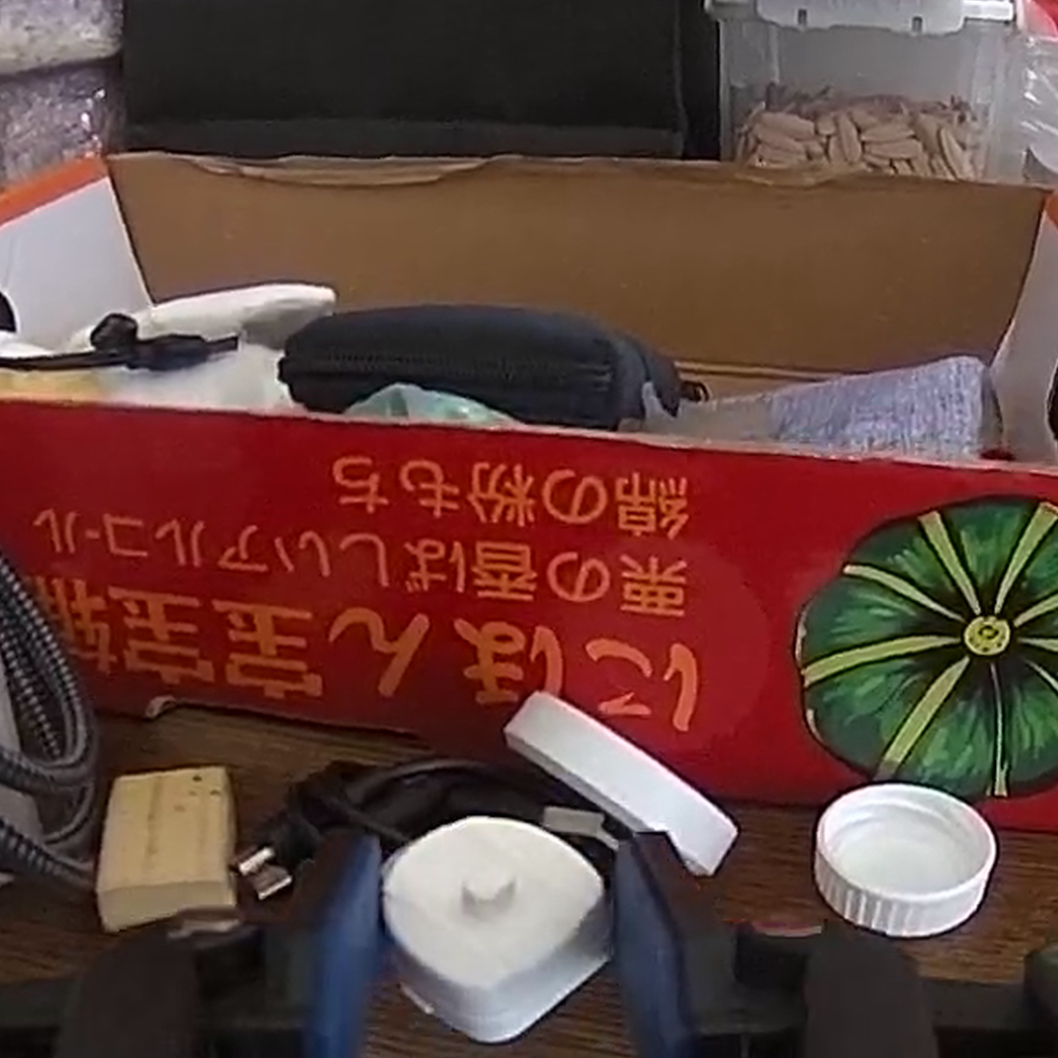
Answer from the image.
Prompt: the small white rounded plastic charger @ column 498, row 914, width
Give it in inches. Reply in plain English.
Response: To grasp the small white rounded plastic charger @ column 498, row 914, the gripper must open about 0.9 inches.

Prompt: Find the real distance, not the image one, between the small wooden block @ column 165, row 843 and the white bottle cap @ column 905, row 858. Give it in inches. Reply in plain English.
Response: Measured in 3D, the distance from the small wooden block @ column 165, row 843 to the white bottle cap @ column 905, row 858 is 4.8 inches.

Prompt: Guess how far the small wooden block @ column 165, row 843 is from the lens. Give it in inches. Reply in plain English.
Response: Measured from the camera, the small wooden block @ column 165, row 843 is 8.5 inches away.

